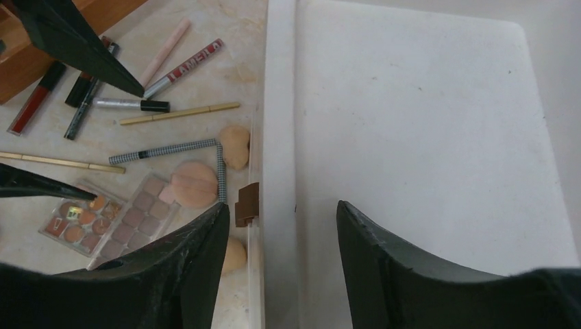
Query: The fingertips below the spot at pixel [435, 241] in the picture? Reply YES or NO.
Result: NO.
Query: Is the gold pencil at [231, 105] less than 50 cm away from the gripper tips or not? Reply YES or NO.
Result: YES.
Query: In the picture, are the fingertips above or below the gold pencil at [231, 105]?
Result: Below.
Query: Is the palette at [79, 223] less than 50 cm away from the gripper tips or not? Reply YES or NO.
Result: YES.
